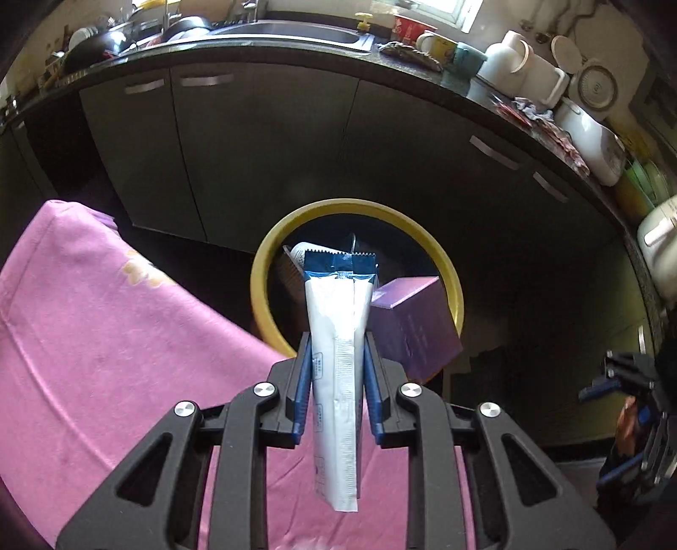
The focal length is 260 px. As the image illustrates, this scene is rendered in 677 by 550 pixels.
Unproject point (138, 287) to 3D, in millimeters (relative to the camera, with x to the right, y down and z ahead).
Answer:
(-156, 8, 162)

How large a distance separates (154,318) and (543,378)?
1.203m

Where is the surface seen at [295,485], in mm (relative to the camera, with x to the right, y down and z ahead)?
(-26, 133, 125)

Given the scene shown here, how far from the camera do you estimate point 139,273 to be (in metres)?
0.168

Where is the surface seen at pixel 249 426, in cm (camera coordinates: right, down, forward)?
(-2.4, 4.1, 6.0)

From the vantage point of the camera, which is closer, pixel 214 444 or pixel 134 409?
pixel 214 444

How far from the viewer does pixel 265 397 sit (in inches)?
2.89

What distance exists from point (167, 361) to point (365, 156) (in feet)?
1.661

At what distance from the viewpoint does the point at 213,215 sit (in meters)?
0.744

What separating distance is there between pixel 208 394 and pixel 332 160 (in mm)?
510

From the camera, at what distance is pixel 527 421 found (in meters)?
0.747

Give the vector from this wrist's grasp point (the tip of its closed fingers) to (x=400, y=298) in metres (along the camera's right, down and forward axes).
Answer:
(0.051, -0.018, 0.070)

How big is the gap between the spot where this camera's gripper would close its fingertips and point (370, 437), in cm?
7.9

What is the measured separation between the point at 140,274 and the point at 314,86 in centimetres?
42.0

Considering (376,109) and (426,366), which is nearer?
(426,366)

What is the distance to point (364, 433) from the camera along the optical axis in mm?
150

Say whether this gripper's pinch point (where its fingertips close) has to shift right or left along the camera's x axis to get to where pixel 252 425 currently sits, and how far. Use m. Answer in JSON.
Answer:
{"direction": "left", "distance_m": 0.023}

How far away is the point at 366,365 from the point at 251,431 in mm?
51

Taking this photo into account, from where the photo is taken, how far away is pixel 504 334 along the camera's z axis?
1.052 m

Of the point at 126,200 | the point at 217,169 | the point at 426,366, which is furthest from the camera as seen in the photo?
the point at 126,200

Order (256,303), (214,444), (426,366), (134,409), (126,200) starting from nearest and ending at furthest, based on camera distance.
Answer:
1. (214,444)
2. (134,409)
3. (426,366)
4. (256,303)
5. (126,200)

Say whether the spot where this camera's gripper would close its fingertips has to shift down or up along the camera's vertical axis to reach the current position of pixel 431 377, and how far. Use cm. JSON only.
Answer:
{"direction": "down", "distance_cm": 5.3}

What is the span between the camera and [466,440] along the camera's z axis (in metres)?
0.062

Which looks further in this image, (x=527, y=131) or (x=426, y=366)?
(x=527, y=131)

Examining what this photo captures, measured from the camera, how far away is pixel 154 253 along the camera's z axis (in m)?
0.836

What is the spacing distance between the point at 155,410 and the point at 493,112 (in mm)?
611

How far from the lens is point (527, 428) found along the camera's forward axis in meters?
0.726
